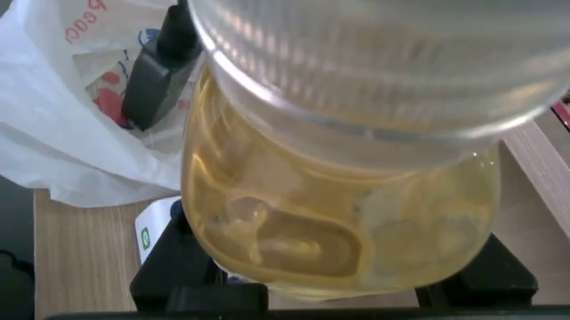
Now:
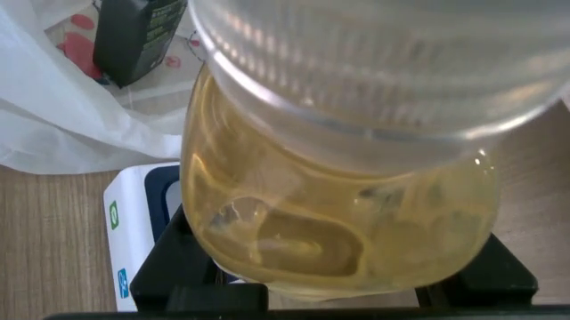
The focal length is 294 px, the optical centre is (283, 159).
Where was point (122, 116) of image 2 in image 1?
[149, 157]
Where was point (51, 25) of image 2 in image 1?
[87, 84]
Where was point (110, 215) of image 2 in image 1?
[142, 238]
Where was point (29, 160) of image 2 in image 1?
[79, 197]
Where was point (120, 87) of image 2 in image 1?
[143, 130]
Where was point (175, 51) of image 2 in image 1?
[185, 94]
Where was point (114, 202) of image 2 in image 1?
[145, 228]
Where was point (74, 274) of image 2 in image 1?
[115, 286]
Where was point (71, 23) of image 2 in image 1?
[102, 80]
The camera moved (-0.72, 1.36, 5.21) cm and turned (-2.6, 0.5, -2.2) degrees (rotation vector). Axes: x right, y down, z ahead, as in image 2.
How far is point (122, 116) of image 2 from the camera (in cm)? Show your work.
Same point in image 1: (149, 157)
Lens distortion: small
Without the rotation = (149, 157) rotated by (2.6, -0.5, 2.2) degrees = (146, 138)
Parallax in x = 146 − 122 = 24 px
Pixels from centre = 146 − 283 = -137 px
Depth = (focal length × move right − pixels from centre × move ahead) ÷ parallax = (294 × (-0.72) − (-137) × 5.21) ÷ 24 = (-211.68 − (-713.77)) ÷ 24 = 502.09 ÷ 24 = 20.9 cm
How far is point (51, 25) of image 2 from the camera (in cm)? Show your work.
Same point in image 1: (87, 84)
Lens distortion: small
Without the rotation = (87, 84) rotated by (2.6, -0.5, 2.2) degrees = (84, 61)
Parallax in y = 61 − 25 = 36 px
Pixels from centre = 61 − 159 = -98 px
Depth = (focal length × move down − pixels from centre × move ahead) ÷ parallax = (294 × 1.36 − (-98) × 5.21) ÷ 36 = (399.84 − (-510.58)) ÷ 36 = 910.42 ÷ 36 = 25.3 cm
